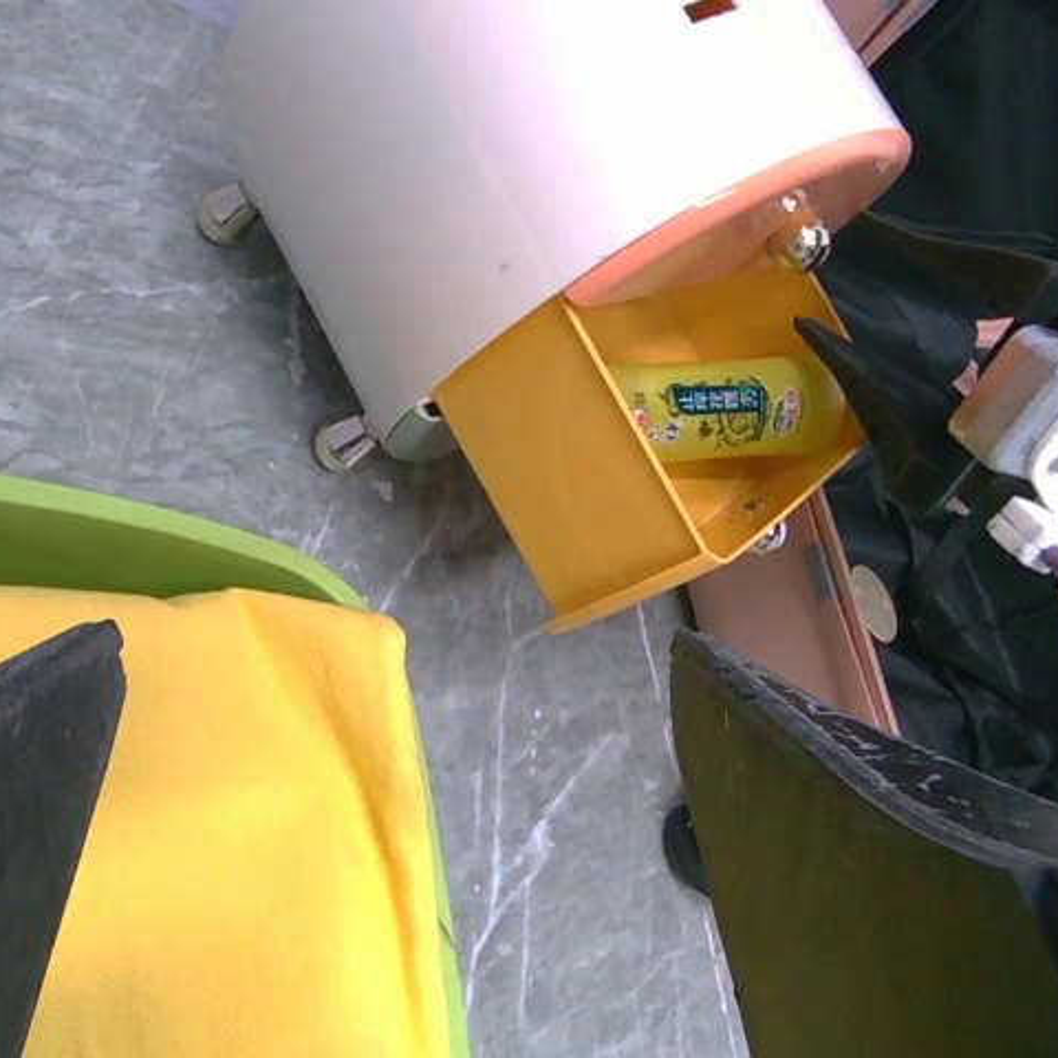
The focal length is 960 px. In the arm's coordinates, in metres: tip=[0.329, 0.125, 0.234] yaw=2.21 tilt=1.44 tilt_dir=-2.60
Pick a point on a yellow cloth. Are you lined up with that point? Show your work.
Yellow cloth: pixel (247, 946)
Spot straight below the gripper: (6, 860)
Gap right in the image: about 0.049 m
Gap up in the image: about -0.029 m
Image right, in the arm's axes = (cos(yaw), sin(yaw)) = (cos(2.21), sin(2.21)) = (-0.597, 0.803)
Image up, in the arm's axes = (-sin(yaw), cos(yaw)) = (-0.803, -0.597)
Move = gap right * image right + gap up * image up = 0.049 * (-0.597, 0.803) + (-0.029) * (-0.803, -0.597) = (-0.006, 0.057) m
Goal = tip + move = (0.329, 0.125) + (-0.006, 0.057) = (0.323, 0.182) m
Distance to move = sqrt((-0.006)^2 + 0.057^2) = 0.057 m
Lined up (within 0.02 m)? 0.057 >= 0.02, so no
